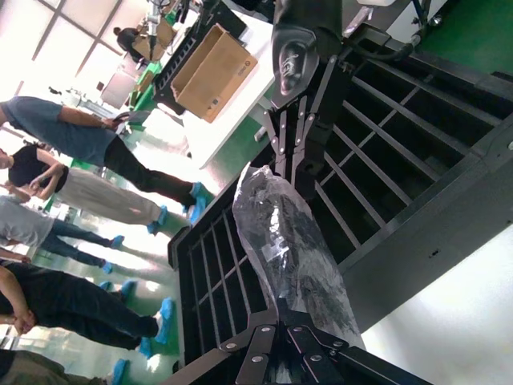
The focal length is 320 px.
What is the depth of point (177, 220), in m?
2.746
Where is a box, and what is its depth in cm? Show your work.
Pixel: (220, 64)
Edges: (187, 107), (237, 42)
Span in pixels = √((237 − 187)² + (107 − 42)²) = 82 px
Physical span ≈ 29.2 cm
Distance from the camera = focal length × physical span ÷ span in pixels = 320 × 29.2 ÷ 82 = 114.0 cm
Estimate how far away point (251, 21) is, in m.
1.439
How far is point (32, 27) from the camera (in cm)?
522.1
